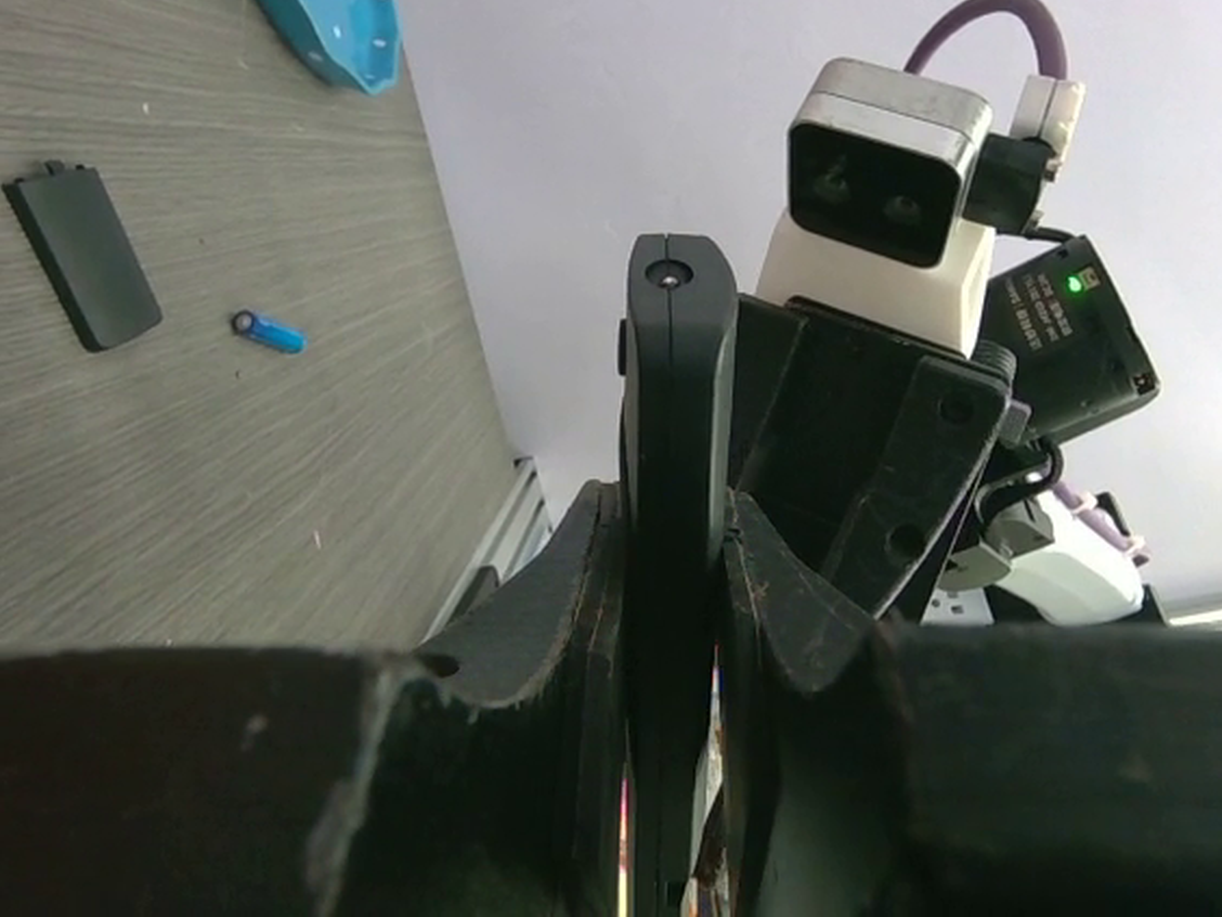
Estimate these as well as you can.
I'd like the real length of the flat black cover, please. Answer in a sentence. At its longest, the flat black cover measures roughly 5.8 cm.
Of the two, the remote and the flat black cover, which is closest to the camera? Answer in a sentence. Comparing the remote and the flat black cover, the smaller distance from the camera belongs to the remote.
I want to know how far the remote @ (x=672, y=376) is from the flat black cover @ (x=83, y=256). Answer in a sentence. In the real scene, the remote and the flat black cover are separated by 26.7 cm, point to point.
